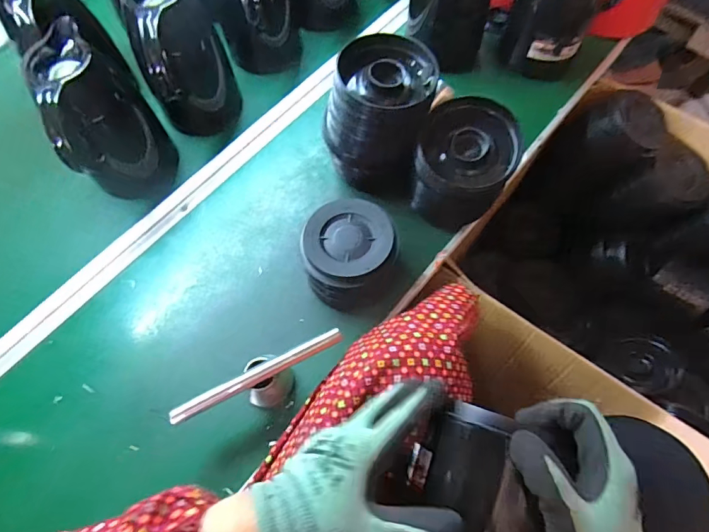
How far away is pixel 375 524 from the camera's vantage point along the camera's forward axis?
293mm

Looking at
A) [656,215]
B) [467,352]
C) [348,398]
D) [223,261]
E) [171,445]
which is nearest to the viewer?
[348,398]

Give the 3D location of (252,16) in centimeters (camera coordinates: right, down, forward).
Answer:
(-14.9, -36.5, 62.9)

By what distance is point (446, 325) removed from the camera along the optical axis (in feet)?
1.584

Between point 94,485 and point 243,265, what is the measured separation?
310 millimetres

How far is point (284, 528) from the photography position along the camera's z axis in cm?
29.1

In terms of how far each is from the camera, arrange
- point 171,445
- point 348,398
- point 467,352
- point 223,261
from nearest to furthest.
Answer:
point 348,398
point 171,445
point 223,261
point 467,352

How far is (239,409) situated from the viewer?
52.2 centimetres

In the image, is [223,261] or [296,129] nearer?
[223,261]

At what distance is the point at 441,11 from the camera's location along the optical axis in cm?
68.0

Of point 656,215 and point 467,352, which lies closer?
point 467,352

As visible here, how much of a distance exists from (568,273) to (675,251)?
173mm

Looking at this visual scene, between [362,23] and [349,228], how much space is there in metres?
0.491

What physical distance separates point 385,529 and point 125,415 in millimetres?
382

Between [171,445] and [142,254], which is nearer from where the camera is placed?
[171,445]

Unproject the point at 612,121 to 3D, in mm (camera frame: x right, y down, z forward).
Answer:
(422, -236, 703)

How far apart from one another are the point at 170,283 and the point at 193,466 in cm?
23.7

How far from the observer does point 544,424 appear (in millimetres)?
337

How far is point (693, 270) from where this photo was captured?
0.733m

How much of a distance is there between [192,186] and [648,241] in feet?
2.579

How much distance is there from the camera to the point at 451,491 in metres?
0.335

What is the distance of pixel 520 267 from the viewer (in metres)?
0.831

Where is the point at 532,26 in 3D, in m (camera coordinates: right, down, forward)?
(0.285, -0.383, 0.690)
